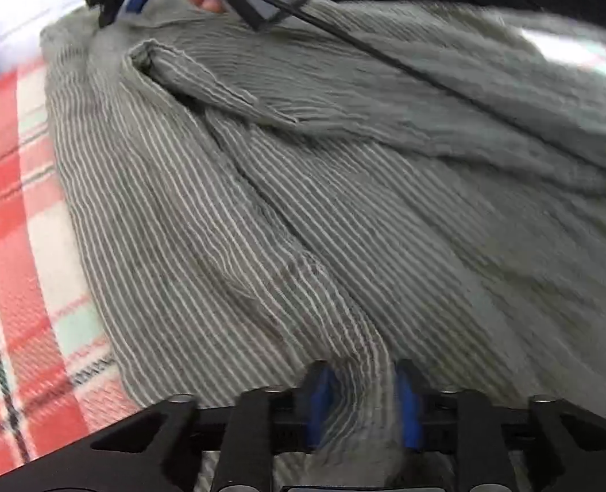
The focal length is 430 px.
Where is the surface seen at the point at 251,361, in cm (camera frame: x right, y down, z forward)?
(-2.1, 4.5, 16.6)

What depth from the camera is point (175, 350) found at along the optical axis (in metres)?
0.17

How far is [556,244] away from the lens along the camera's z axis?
183 mm

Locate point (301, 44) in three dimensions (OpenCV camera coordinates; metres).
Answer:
(-0.005, -0.146, 0.289)

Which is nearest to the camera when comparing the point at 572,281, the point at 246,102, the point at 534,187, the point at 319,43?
the point at 572,281

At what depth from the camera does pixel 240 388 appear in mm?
160

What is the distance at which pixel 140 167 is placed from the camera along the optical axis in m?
0.23

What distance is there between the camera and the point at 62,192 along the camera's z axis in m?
0.24

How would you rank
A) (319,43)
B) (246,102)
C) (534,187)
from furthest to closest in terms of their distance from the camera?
1. (319,43)
2. (246,102)
3. (534,187)

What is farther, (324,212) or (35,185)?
(35,185)

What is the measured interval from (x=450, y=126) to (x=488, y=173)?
1.51 inches

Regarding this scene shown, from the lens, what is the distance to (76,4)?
0.39 metres

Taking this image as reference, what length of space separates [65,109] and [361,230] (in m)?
0.24

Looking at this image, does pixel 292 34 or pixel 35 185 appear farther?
pixel 292 34

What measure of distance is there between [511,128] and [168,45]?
0.24 meters

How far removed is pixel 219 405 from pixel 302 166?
125 mm

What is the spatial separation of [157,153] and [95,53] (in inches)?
6.72

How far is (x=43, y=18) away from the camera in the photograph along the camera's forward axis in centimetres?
37.6

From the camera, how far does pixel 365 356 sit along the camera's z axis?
152 mm

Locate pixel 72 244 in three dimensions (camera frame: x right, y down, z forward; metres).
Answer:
(-0.134, -0.002, 0.223)

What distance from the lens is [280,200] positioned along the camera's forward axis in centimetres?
20.9

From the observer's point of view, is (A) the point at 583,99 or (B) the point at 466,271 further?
(A) the point at 583,99

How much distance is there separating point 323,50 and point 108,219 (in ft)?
0.60
